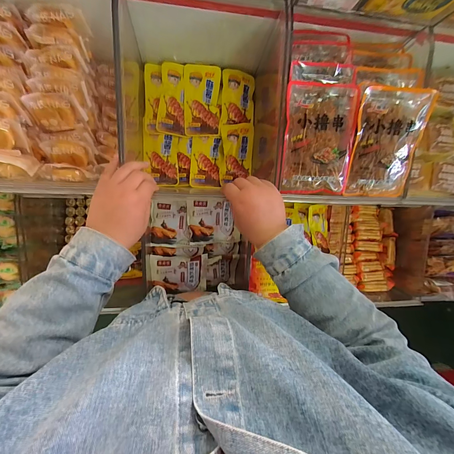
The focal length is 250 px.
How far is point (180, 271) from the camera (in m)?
0.644
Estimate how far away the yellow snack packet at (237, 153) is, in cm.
54.0
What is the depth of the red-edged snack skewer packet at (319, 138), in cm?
41.3
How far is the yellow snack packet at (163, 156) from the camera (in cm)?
52.3
